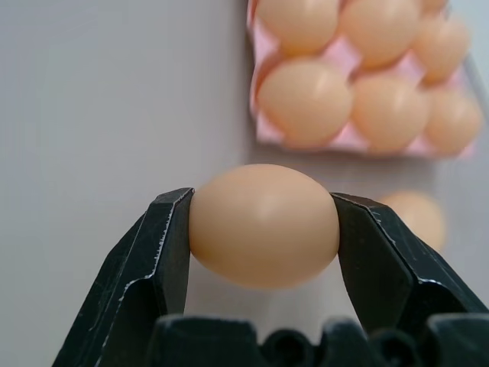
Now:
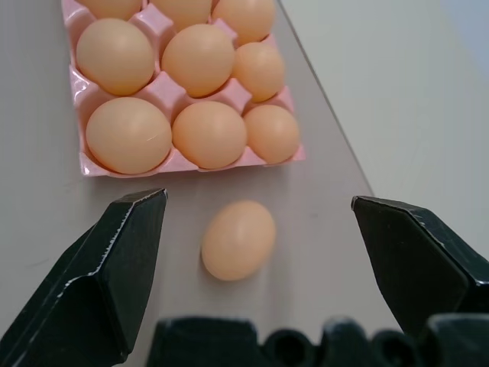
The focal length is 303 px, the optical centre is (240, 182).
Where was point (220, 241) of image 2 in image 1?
hidden
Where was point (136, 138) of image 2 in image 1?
[317, 104]
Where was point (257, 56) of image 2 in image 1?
[443, 27]
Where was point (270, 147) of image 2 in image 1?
[446, 135]
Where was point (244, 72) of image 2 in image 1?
[423, 45]
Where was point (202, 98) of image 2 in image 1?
[371, 71]
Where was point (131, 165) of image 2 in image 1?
[305, 133]
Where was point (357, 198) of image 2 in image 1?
on the gripper
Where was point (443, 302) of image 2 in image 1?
on the gripper
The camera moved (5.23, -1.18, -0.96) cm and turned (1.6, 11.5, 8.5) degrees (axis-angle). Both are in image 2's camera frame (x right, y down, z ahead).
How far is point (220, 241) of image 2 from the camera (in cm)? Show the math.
Match in image 1: hidden, so can't triangulate
Depth by eye: about 16.1 cm
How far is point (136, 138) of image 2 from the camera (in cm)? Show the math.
Match in image 1: (317, 104)
Lens distortion: small
Corrected for the turn = (317, 104) rotated by (-1.6, -11.5, -8.5) degrees = (243, 109)
Disparity in x = 243 - 136 = 107 px
Pixels from centre = 243 - 240 = 3 px
Depth = (focal length * move right - pixels from centre * move ahead) / disparity = (303 * 5.23 - 3 * (-0.96)) / 107 = (1584.69 - (-2.88)) / 107 = 1587.57 / 107 = 14.8 cm
